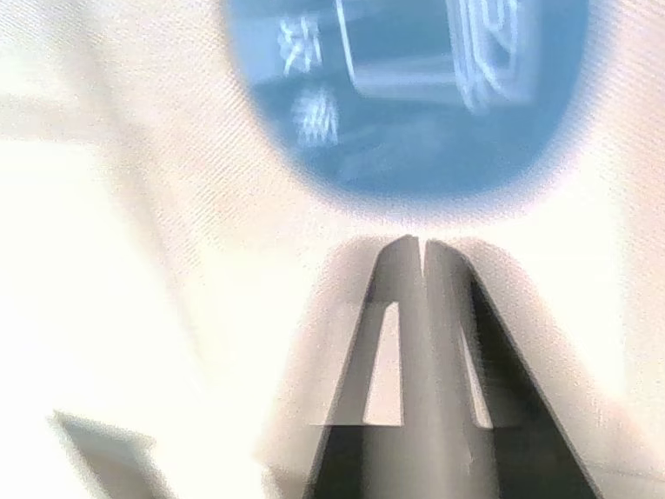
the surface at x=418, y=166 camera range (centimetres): 16.4
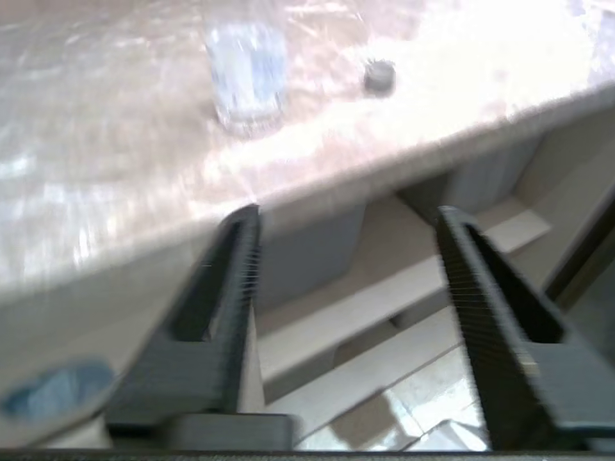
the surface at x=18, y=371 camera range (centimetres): 33.7
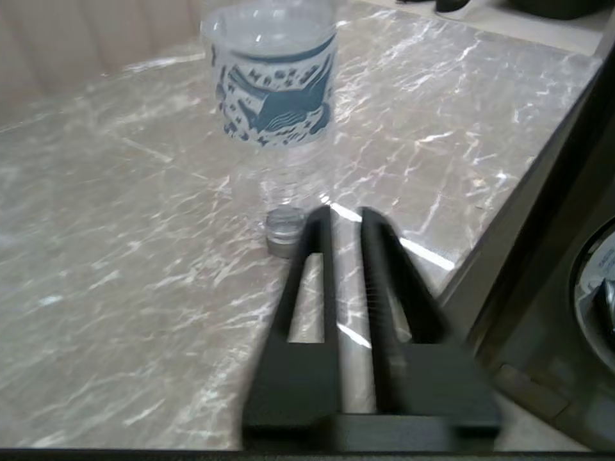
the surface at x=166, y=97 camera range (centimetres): 54.6
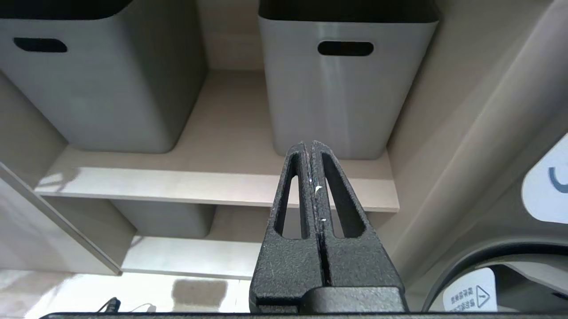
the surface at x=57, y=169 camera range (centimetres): 59.9
